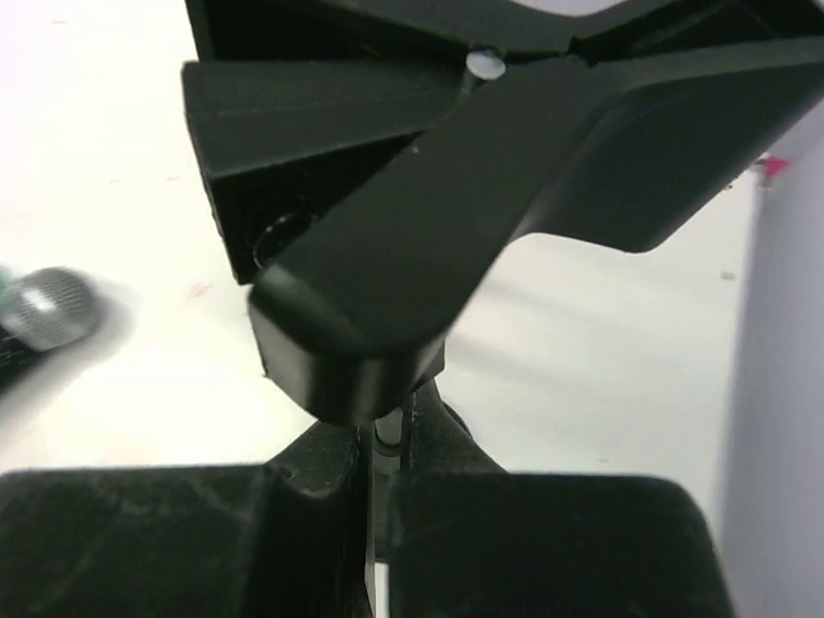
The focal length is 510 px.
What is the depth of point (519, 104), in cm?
6.7
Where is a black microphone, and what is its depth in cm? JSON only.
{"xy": [49, 308], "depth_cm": 31.2}
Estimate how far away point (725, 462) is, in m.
0.357
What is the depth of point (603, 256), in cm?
41.6
